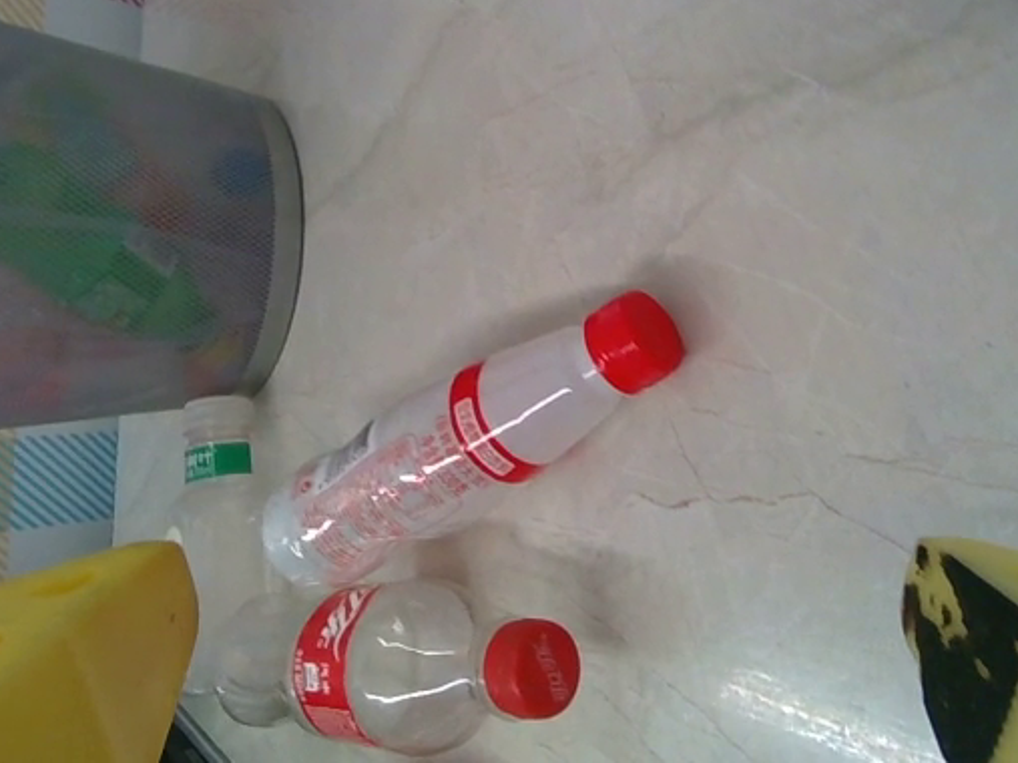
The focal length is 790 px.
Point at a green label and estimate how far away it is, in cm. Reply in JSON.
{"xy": [215, 460], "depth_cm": 45.7}
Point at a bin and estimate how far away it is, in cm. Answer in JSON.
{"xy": [105, 209], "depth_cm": 39.9}
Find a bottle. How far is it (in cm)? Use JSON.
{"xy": [430, 466], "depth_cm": 27.9}
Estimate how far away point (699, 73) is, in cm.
26.1
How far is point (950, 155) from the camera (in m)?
0.201
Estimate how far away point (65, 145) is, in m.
0.390
